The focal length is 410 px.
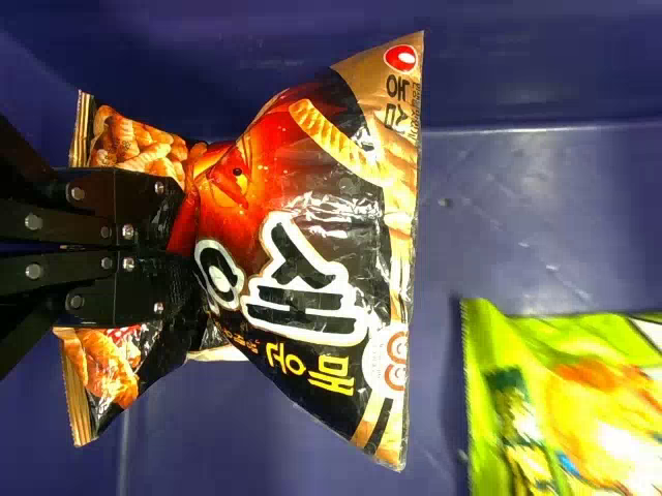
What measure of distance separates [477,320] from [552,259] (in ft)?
0.208

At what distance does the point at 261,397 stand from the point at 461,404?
0.121 m

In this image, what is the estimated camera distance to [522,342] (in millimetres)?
228

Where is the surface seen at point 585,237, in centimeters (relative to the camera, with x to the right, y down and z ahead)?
(15.7, -0.5, 25.3)

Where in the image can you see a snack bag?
(322,248)

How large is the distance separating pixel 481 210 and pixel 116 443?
0.270 metres

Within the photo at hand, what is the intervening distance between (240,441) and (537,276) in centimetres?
20.8

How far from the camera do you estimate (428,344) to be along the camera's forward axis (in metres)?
0.248

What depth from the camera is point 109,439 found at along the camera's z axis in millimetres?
244

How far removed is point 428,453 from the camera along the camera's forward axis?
238 millimetres

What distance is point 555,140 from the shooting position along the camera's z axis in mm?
265

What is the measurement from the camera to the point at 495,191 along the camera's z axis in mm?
261

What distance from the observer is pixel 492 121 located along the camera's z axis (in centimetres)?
26.8

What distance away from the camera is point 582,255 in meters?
0.251

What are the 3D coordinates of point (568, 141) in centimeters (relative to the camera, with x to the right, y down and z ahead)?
(15.2, -6.9, 26.4)
